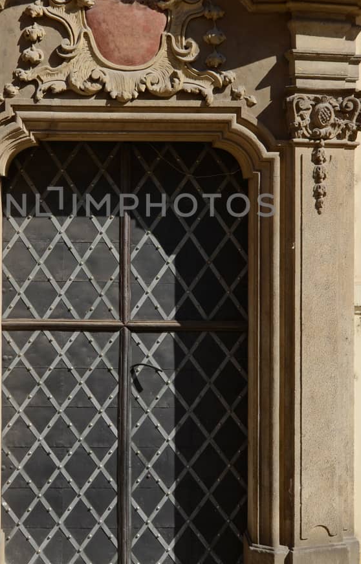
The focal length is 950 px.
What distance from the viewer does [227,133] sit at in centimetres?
571

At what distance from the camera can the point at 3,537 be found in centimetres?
595

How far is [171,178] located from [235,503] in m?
2.06

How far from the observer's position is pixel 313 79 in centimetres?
562

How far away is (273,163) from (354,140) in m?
0.52

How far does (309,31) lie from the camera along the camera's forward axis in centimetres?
559

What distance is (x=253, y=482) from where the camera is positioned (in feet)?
19.4

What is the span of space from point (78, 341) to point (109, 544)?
1.27 meters

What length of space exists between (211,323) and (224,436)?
710 millimetres

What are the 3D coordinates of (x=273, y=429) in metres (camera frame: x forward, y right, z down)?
(5.80, 0.55, 0.87)

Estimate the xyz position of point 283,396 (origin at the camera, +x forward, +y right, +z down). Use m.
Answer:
(5.82, 0.61, 0.68)

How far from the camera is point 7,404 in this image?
596cm

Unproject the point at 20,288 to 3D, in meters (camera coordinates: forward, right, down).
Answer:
(5.92, -1.00, 0.04)

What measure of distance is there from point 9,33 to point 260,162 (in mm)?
1687

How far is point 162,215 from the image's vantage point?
5.95 meters

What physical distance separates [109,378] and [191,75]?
193cm

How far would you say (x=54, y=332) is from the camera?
594cm

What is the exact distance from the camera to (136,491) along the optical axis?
607 cm
